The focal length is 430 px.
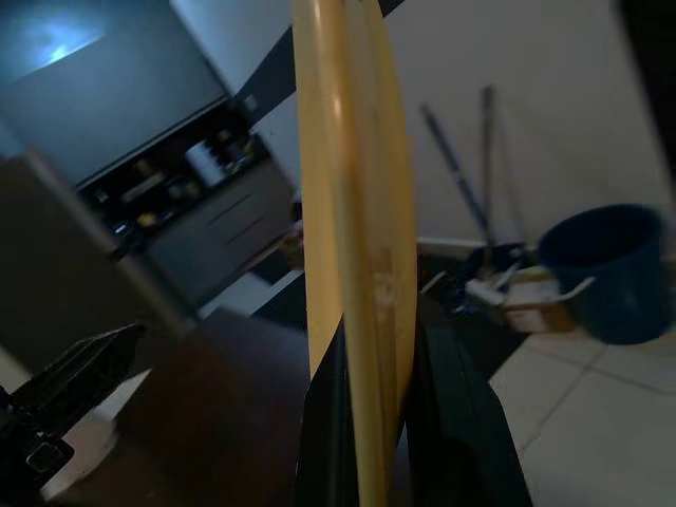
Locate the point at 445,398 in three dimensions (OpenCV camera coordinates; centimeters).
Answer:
(1.8, 2.5, 7.1)

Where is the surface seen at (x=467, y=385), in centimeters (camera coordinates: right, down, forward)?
(2.3, 2.4, 7.4)

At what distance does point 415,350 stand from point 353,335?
0.020 m

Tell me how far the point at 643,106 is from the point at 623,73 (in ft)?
0.276

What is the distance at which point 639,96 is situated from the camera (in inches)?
36.38

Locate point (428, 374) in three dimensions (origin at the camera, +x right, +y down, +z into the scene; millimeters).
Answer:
(16, 22, 75)

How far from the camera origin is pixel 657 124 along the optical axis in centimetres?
93.2

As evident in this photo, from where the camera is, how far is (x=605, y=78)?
3.102ft

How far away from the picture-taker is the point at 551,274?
1070 mm

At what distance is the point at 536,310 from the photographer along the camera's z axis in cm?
120.6

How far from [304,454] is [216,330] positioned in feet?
2.655

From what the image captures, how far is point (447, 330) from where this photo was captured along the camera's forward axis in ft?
0.276

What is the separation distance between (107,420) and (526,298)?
3.539 ft

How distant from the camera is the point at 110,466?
598 mm

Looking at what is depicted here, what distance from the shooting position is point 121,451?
61.2cm

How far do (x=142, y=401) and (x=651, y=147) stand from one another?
1.172 m

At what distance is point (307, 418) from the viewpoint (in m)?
0.074

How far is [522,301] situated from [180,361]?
94.0cm
